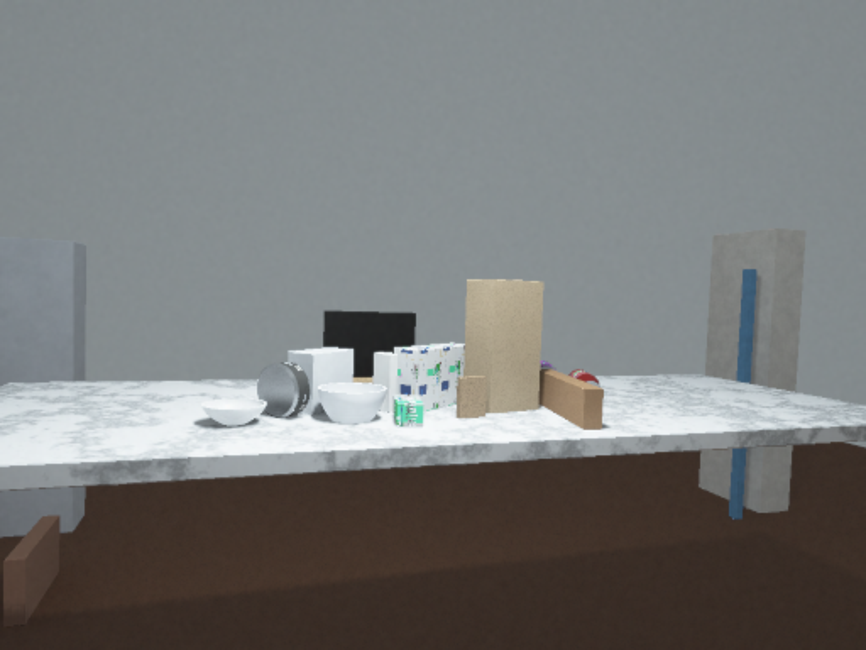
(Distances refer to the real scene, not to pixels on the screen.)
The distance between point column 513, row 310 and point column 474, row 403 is 17.5 cm.
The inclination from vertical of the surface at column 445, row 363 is 0 degrees.
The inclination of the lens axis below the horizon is 3 degrees.
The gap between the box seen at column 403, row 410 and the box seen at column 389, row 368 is 2.9 cm.
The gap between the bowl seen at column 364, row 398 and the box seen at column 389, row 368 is 2.6 cm.
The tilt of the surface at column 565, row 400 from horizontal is 90 degrees.
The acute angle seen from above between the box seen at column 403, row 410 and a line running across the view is 83 degrees.
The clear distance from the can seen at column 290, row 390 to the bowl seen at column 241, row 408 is 1.4 cm.
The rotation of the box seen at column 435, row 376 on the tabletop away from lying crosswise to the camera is 56 degrees.
